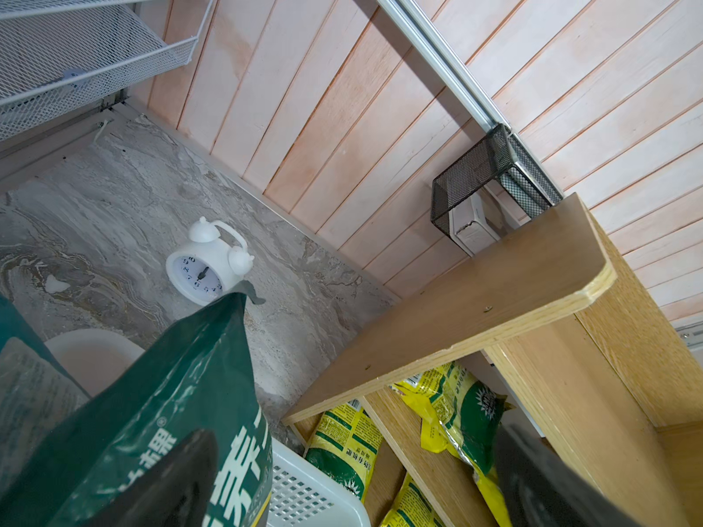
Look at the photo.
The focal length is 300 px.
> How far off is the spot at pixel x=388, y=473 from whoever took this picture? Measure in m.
Roughly 0.445m from the viewpoint.
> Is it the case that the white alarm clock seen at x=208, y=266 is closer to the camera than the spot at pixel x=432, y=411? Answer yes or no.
No
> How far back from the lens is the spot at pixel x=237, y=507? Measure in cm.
Around 15.5cm.
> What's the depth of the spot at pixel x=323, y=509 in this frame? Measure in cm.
31.7cm.
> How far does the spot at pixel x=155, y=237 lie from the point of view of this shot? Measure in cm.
About 42.3cm.
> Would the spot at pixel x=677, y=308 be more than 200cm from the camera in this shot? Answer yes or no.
No
